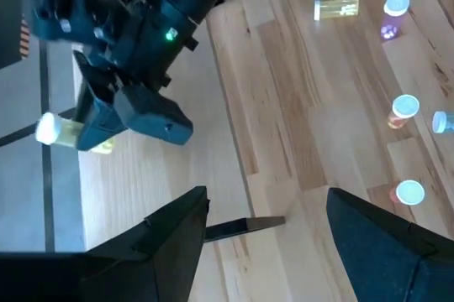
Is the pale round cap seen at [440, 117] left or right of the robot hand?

Right.

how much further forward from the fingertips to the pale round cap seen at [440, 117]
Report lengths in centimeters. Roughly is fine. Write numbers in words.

Twenty-three centimetres.

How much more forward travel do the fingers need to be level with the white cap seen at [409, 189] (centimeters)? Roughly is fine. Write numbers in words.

Sixteen centimetres.

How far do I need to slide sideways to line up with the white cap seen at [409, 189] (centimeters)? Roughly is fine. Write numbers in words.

Sixteen centimetres to the right.

